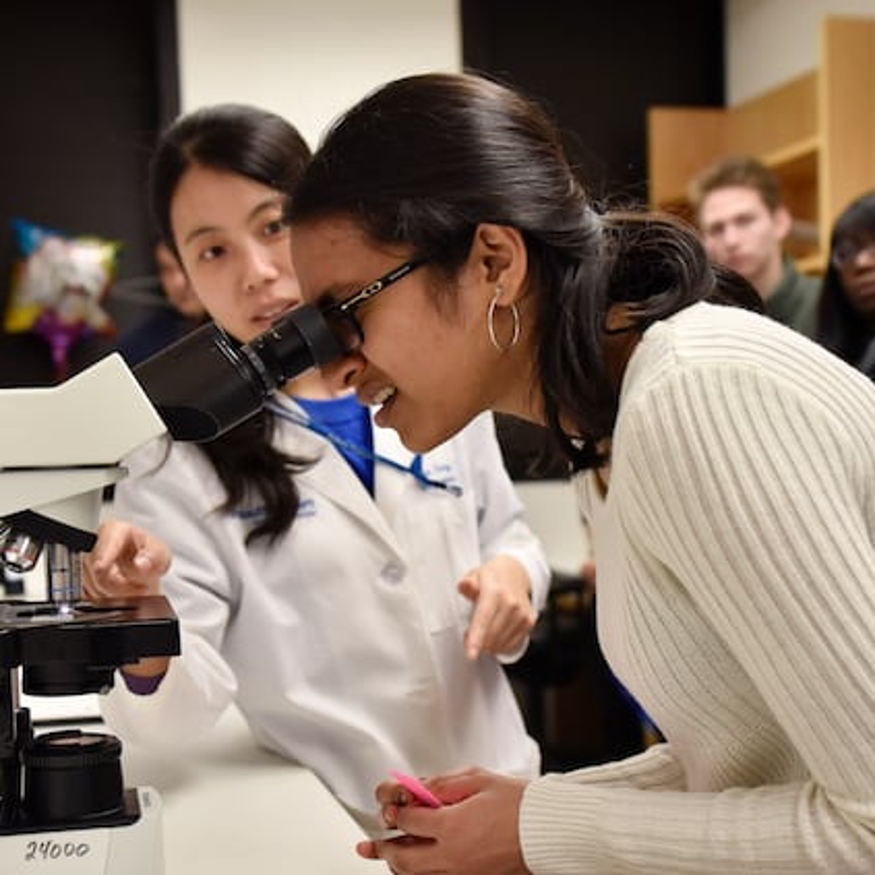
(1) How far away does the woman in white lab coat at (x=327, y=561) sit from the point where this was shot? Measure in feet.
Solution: approximately 5.8 ft
